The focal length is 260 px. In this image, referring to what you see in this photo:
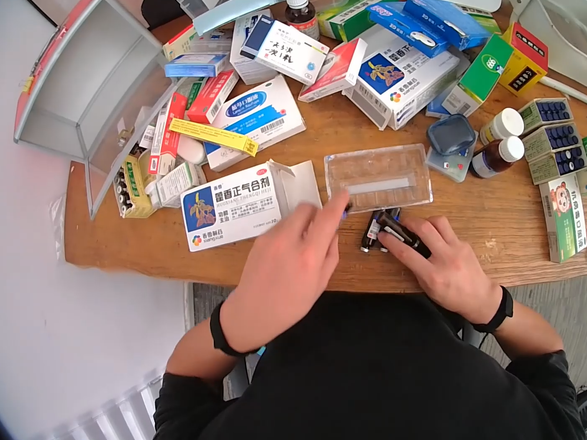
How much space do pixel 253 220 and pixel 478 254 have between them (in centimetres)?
32.8

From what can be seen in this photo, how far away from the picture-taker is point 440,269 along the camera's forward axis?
25.5 centimetres

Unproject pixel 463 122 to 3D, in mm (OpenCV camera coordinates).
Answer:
(232, -134, 279)

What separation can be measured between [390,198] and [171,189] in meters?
0.321

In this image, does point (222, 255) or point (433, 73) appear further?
point (222, 255)

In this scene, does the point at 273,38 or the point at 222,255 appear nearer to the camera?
the point at 273,38

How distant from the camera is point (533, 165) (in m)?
0.270

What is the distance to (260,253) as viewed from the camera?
240mm

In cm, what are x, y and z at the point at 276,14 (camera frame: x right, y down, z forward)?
(-4.1, -33.4, 32.1)

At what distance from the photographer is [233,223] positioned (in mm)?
333

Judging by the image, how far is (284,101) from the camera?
13.64 inches

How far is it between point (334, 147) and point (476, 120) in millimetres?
236

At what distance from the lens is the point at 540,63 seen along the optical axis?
0.190m

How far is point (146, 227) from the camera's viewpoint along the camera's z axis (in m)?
0.430

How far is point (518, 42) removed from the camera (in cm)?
19.9

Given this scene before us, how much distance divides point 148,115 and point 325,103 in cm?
29.1

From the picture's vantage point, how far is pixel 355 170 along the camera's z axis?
34.3cm

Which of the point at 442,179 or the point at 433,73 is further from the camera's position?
the point at 442,179

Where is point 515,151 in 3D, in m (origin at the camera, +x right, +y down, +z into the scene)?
(0.253, -0.076, 0.206)

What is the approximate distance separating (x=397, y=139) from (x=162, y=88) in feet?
1.530

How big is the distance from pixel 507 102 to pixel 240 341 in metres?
0.534
